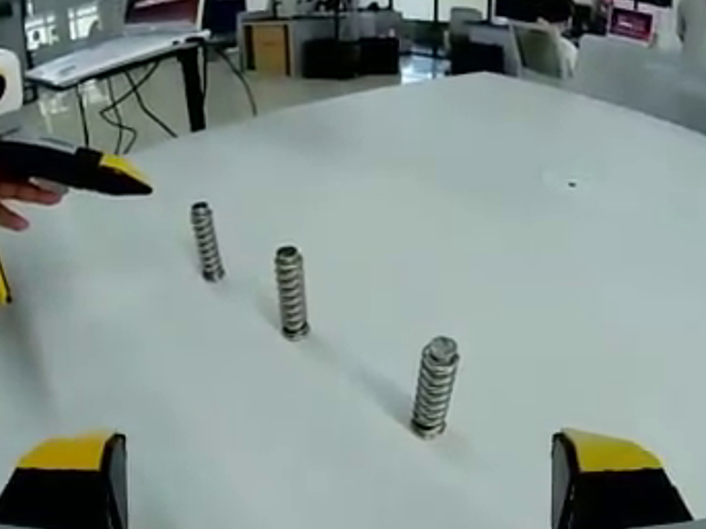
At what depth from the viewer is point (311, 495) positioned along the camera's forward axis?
0.599 ft

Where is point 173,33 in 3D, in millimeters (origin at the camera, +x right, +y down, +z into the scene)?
(-305, -405, 640)

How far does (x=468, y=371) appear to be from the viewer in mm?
256

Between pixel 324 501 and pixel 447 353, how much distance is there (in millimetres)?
89

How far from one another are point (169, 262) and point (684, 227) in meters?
0.610

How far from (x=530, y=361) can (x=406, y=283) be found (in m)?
0.118

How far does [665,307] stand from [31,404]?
48.7cm

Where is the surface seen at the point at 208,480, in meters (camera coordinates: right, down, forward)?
(-0.068, 0.105, 0.185)

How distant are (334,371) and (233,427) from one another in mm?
70

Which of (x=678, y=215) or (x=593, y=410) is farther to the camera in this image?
(x=678, y=215)

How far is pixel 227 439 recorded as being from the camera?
0.209 m

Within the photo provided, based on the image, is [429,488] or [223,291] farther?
[223,291]

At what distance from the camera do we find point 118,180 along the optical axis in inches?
10.42

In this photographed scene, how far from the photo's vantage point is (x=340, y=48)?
4151 mm

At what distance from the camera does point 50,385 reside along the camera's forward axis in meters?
0.228

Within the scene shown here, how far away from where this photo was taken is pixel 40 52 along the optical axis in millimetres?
4012

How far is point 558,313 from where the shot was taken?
306mm

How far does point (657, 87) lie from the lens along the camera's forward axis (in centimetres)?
90.0

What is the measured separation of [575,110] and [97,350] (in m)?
1.027

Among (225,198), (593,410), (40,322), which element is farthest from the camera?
(225,198)

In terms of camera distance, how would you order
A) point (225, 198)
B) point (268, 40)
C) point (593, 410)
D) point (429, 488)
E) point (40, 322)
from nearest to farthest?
point (429, 488), point (593, 410), point (40, 322), point (225, 198), point (268, 40)

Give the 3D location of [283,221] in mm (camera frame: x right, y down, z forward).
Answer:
(-70, -44, 438)

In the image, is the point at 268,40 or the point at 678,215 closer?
the point at 678,215
